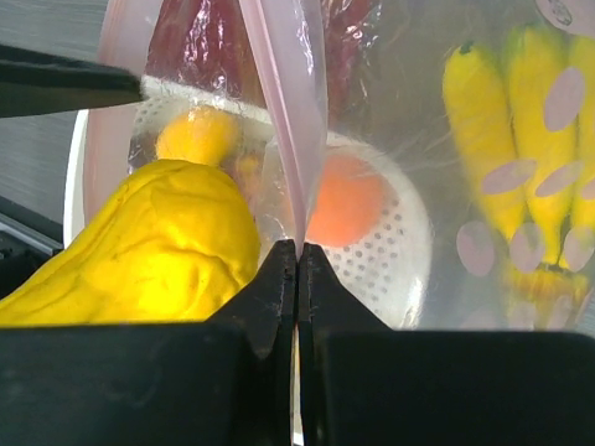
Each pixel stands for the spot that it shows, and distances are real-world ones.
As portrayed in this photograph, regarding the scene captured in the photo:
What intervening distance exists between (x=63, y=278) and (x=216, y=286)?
0.157 ft

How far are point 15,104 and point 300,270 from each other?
4.25 inches

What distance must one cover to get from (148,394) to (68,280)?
0.131 meters

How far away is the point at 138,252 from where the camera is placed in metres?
0.144

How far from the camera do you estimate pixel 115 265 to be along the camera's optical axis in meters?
0.146

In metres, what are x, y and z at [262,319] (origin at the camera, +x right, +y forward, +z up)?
(-0.006, 0.086, -0.017)

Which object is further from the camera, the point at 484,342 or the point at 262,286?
the point at 262,286

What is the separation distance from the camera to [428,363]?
1.34 inches

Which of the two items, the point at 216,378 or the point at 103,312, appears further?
the point at 103,312

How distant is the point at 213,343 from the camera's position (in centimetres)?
3.8

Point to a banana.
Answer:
(543, 145)

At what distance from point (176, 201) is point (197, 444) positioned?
119 mm

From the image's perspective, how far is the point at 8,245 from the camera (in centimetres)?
69.6

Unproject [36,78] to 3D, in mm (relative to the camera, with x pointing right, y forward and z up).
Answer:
(-74, 135, 41)

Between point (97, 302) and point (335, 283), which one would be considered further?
point (97, 302)

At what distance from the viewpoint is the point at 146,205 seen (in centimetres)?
14.8

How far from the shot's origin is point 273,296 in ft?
0.319

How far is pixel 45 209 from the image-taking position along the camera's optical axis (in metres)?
0.655
